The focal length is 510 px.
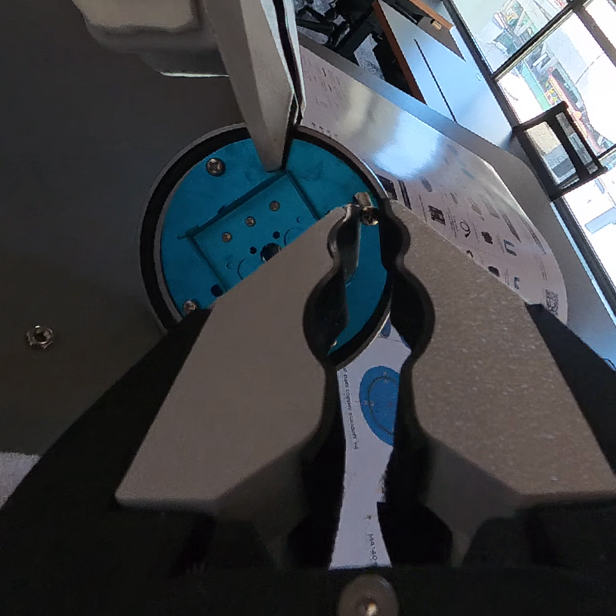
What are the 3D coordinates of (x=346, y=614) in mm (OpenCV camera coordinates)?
(5, 30, 55)

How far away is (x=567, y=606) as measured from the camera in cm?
5.1

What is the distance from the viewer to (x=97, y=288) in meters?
0.195

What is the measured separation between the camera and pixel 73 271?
19.3cm

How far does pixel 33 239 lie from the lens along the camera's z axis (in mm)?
190

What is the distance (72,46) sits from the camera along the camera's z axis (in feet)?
0.796

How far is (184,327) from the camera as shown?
0.096 meters

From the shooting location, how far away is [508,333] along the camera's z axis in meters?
0.086

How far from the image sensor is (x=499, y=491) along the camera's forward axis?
0.065 metres

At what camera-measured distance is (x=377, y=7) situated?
1.907m
